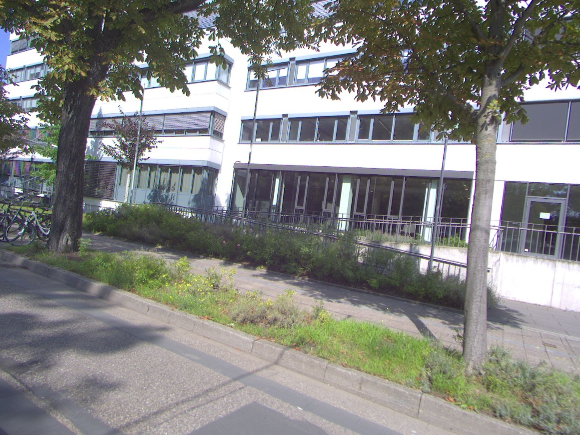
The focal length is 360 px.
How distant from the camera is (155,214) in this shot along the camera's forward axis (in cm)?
1464

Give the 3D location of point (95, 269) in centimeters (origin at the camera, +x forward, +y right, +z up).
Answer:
(674, -369, -96)

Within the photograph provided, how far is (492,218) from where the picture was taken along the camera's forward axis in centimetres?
414

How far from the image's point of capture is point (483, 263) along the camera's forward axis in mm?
4114

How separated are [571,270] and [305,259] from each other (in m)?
7.29

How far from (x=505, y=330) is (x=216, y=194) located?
17269mm

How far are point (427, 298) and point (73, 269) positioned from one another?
765 centimetres

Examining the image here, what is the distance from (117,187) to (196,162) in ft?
25.0

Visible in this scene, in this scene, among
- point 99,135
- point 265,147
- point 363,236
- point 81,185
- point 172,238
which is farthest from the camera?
point 99,135

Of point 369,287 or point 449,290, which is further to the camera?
point 369,287

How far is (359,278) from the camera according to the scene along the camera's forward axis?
30.1 ft

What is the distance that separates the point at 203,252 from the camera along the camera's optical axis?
11883mm

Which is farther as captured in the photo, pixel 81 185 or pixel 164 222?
pixel 164 222

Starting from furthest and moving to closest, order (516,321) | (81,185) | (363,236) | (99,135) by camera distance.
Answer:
(99,135) → (363,236) → (81,185) → (516,321)

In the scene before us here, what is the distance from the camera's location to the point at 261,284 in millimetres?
8193

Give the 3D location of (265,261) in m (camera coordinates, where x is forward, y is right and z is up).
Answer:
(10.95, -0.75, -1.30)

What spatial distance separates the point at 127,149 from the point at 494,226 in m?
18.5

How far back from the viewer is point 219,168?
2124cm

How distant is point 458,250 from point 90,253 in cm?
1038

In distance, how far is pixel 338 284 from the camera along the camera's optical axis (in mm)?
9199

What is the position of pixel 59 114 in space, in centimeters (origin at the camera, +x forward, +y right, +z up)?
(947, -610, 262)

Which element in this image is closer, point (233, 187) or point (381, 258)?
point (381, 258)

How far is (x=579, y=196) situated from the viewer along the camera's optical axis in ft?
55.1
